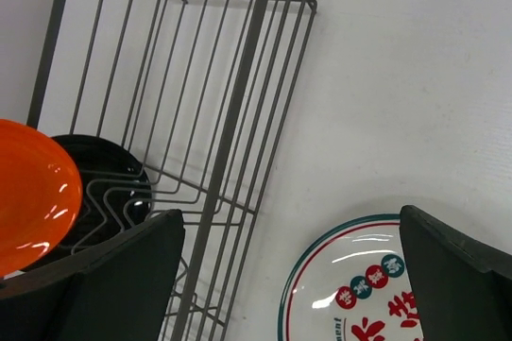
### If an object at the centre and the orange plate near [41, 183] were listed from left to right, would the orange plate near [41, 183] be listed after or before the centre object?
before

### When the orange plate near [41, 183] is dragged toward the photo's centre, which side of it leads, right or left?
right

